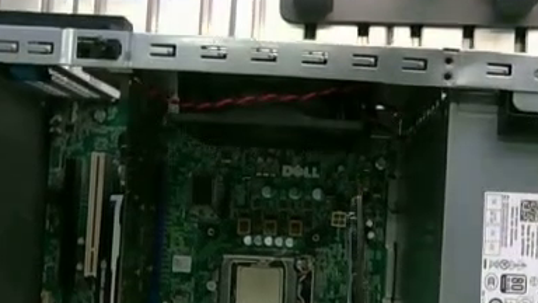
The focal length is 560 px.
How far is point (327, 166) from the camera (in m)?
0.400
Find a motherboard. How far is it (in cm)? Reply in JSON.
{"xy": [201, 253], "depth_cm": 39.7}
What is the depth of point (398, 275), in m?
0.389
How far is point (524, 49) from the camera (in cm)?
41.6
